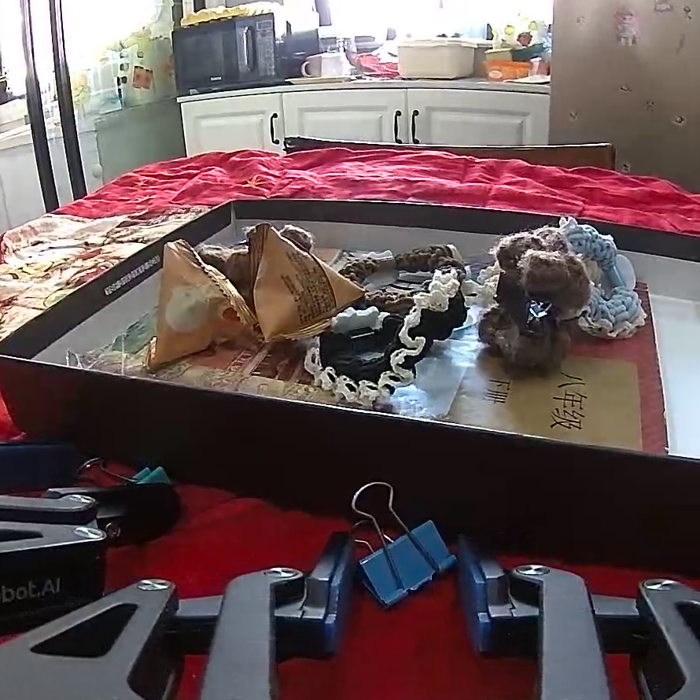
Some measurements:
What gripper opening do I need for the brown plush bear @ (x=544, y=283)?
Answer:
That'd be about 3.6 centimetres.
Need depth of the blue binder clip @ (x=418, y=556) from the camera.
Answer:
Approximately 15.9 centimetres.
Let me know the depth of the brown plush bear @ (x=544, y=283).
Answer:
Roughly 21.3 centimetres.
